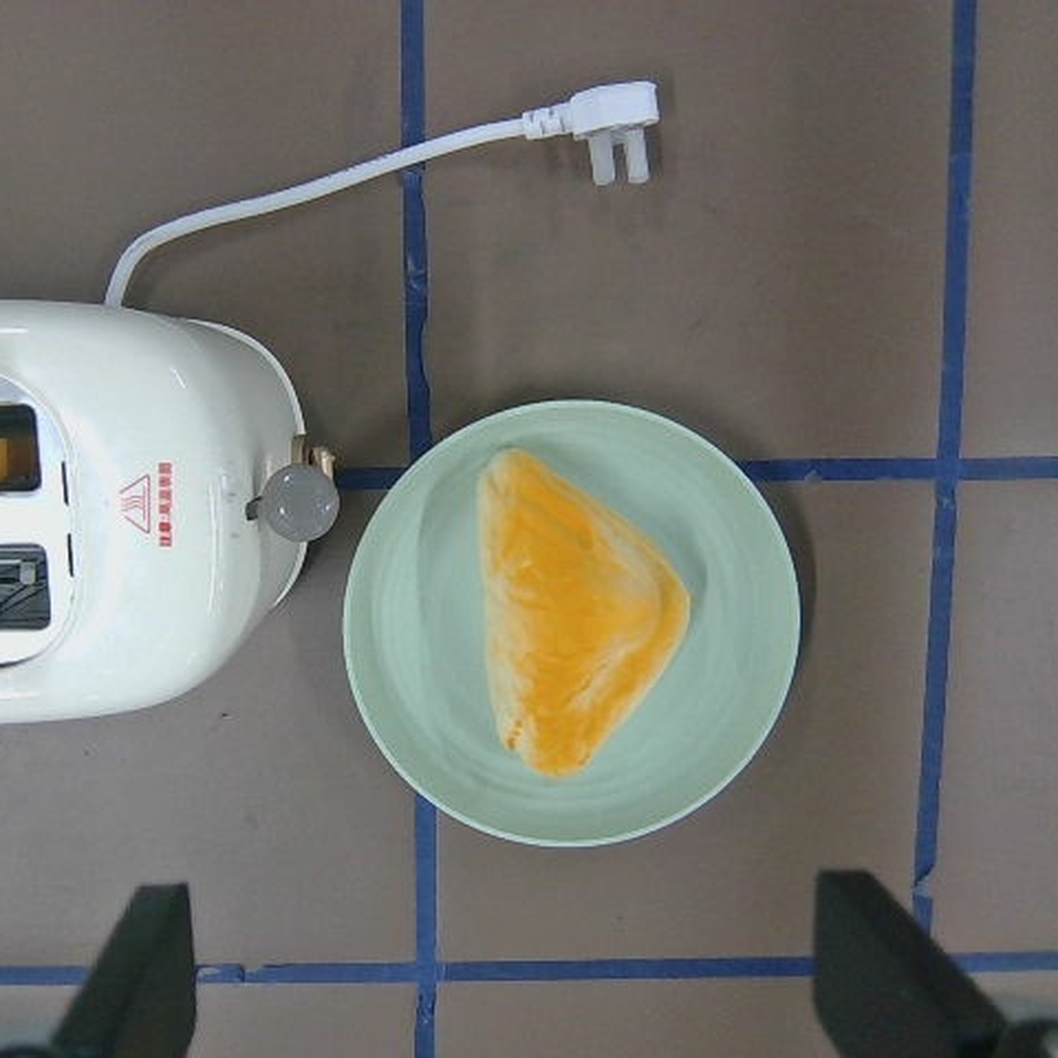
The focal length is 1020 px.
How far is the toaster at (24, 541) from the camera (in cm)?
30.9
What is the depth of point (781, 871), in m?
0.49
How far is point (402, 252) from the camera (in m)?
0.45
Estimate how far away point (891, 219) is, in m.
0.45
